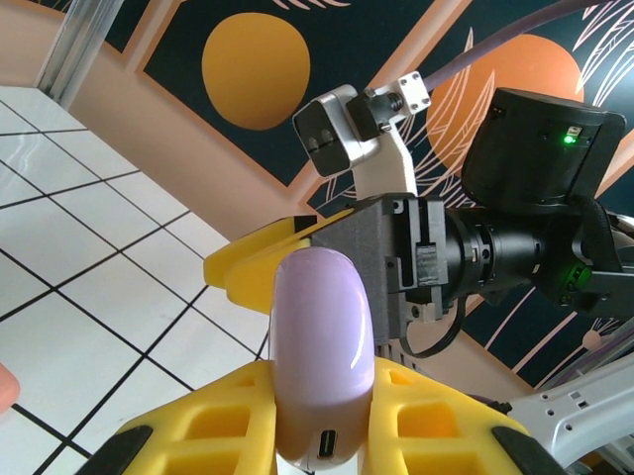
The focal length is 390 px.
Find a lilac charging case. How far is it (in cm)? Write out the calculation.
Pixel: (322, 340)
Edges: (270, 358), (373, 358)
Span in pixels = 373 - 270 = 103 px
True span: about 2.0 cm
Distance from the camera = focal length * true span / span in pixels = 390 * 2.0 / 103 = 7.6 cm
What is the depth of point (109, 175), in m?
0.548
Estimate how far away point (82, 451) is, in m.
0.267
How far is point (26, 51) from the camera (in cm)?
58.0
